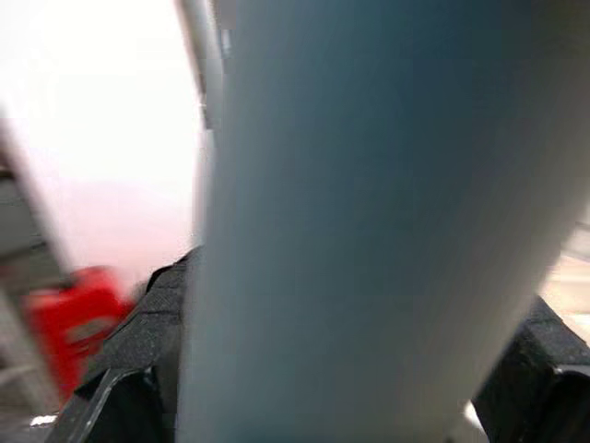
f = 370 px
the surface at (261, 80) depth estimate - 0.04m
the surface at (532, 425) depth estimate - 0.06m
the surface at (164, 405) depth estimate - 0.06m
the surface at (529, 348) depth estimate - 0.06m
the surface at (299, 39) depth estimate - 0.04m
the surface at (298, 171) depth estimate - 0.04m
